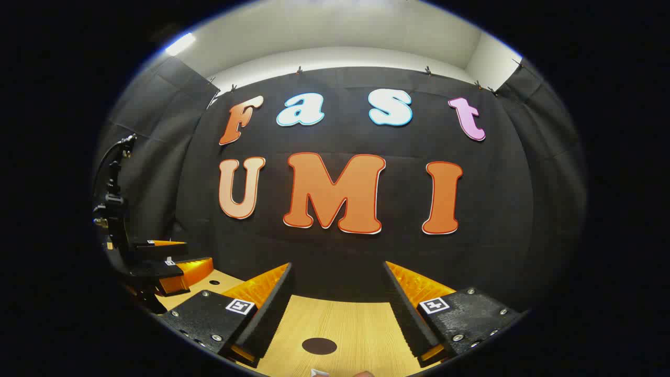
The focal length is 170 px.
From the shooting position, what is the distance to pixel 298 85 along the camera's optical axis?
57.5 centimetres

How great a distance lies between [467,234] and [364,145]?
460 millimetres

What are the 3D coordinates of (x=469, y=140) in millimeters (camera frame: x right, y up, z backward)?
(460, 207, -418)

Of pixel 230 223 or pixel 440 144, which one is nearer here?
pixel 440 144

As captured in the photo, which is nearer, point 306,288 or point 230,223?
point 306,288

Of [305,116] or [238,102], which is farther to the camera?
[238,102]

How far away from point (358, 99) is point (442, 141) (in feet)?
1.109

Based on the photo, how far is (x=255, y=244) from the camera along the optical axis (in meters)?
0.513

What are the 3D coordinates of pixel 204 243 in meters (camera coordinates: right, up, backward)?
(-0.615, -0.265, -0.562)

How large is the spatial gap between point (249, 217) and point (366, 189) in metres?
0.414

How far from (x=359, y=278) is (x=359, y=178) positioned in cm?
34.1

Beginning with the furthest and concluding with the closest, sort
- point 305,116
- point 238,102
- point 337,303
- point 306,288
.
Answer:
point 238,102
point 305,116
point 306,288
point 337,303

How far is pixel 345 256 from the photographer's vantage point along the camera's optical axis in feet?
1.482

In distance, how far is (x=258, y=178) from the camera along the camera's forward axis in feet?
1.758

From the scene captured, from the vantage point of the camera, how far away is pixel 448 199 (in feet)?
1.369

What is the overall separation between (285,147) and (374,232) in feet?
1.374

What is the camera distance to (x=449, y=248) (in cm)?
39.7

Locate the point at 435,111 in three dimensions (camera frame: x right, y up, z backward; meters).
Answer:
(0.357, 0.333, -0.460)

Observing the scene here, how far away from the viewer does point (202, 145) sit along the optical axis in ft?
1.938

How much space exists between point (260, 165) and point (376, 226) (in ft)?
1.474

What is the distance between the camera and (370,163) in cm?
47.5

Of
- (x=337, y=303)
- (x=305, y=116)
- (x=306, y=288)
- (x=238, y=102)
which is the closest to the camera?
(x=337, y=303)

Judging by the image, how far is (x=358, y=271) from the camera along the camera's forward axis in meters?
0.439
